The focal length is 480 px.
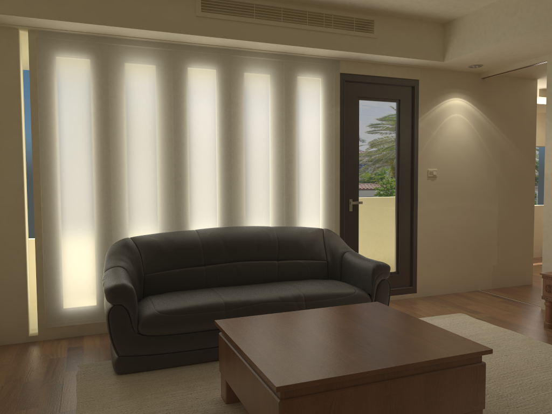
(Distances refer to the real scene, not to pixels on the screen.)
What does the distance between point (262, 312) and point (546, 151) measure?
3396 mm

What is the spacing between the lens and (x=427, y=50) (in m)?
5.01

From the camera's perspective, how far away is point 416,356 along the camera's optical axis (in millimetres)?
2342

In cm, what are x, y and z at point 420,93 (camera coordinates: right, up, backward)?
(162, 127, -537)

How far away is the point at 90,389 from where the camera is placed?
3092 mm

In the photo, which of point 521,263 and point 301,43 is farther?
point 521,263

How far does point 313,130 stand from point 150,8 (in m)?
1.90

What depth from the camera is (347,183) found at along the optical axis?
510cm

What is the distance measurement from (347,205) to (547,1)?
8.29 ft

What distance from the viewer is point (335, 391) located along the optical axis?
213cm

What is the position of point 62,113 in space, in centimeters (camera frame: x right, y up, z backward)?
(-180, 79, -402)

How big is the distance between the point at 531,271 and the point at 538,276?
0.62 metres

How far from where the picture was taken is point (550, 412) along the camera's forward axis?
2.75 metres

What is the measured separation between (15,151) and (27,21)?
3.38 feet

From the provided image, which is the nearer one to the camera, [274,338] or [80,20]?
[274,338]

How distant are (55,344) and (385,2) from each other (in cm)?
420

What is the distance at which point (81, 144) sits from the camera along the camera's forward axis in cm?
409

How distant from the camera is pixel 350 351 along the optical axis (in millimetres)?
2413

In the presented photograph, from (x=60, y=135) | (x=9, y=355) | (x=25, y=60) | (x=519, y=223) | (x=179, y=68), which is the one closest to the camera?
(x=9, y=355)

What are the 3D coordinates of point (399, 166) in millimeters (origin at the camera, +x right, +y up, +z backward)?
(1383, 449, -5345)

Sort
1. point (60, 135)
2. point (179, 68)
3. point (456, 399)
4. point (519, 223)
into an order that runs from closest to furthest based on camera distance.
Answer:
1. point (456, 399)
2. point (60, 135)
3. point (179, 68)
4. point (519, 223)

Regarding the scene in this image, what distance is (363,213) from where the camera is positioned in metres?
5.23

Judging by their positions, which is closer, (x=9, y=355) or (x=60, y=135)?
(x=9, y=355)
